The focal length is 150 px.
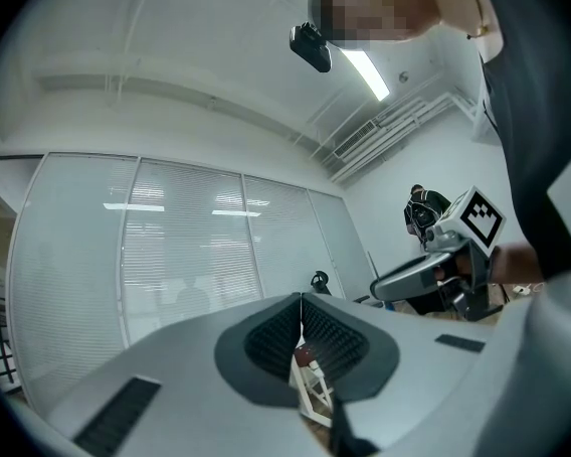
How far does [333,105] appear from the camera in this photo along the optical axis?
199.2 cm

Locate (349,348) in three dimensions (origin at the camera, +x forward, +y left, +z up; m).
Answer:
(0.064, -0.031, -0.063)

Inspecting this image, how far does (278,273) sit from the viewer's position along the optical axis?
57.96 inches

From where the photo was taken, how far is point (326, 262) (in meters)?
1.92

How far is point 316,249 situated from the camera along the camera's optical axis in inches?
75.14

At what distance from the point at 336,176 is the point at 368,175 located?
671mm

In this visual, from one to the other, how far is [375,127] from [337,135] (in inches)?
33.17

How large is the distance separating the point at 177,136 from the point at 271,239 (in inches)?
62.47

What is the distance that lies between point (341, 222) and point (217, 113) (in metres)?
2.71

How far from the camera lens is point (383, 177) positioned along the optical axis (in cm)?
246.2

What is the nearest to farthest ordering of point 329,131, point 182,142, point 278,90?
point 182,142 → point 278,90 → point 329,131

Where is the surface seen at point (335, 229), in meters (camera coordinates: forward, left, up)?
(2.346, -0.795, -0.014)

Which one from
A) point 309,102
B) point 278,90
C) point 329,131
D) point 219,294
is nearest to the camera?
point 219,294

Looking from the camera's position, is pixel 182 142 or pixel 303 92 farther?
pixel 303 92

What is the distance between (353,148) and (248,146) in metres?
1.79

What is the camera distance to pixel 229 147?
5.720 ft

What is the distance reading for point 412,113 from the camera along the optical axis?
62.28 inches

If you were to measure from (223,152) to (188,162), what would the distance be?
484 millimetres

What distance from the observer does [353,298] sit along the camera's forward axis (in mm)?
1926

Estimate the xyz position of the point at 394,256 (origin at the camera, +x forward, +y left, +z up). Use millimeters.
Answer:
(2220, -1852, -506)

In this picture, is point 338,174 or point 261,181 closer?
point 261,181

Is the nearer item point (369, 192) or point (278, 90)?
point (278, 90)

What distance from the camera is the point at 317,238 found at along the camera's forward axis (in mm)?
2005
